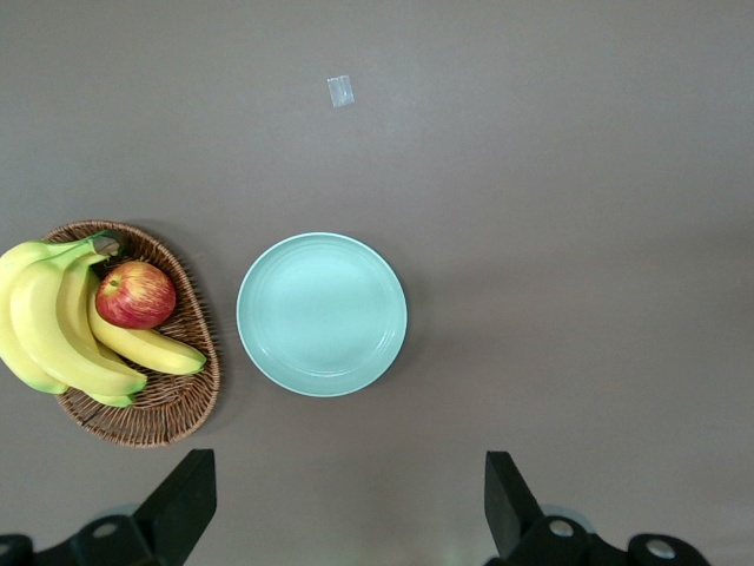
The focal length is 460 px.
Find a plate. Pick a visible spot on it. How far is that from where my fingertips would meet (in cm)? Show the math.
Where the fingertips would meet: pixel (352, 460), depth ≈ 16.4 cm
Plate: pixel (321, 309), depth ≈ 55.2 cm
Forward = object depth - fingertip depth = 55.2 - 16.4 = 38.8 cm
Right of the fingertips ≈ -6.2 cm
Down from the fingertips ≈ -3.6 cm
Total distance = sqrt(forward^2 + right^2 + down^2) = sqrt(38.8^2 + (-6.2)^2 + (-3.6)^2) = 39.5 cm
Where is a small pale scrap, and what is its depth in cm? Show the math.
Location: (342, 93)
Edges: (337, 76), (344, 105)
Apparent span = sqrt((344 - 337)^2 + (105 - 76)^2) = 30 px
Physical span ≈ 3.1 cm
Depth = focal length * physical span / apparent span = 460 * 3.1 / 30 = 47.5 cm
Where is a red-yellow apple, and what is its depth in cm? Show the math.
Location: (134, 297)
Edges: (135, 261), (135, 328)
Apparent span = 328 - 261 = 67 px
Physical span ≈ 7.2 cm
Depth = focal length * physical span / apparent span = 460 * 7.2 / 67 = 49.4 cm
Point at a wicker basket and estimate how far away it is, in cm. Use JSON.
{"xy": [173, 406], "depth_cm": 57.3}
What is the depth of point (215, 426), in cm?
59.0
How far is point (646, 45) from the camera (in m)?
0.491
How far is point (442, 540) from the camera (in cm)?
62.6
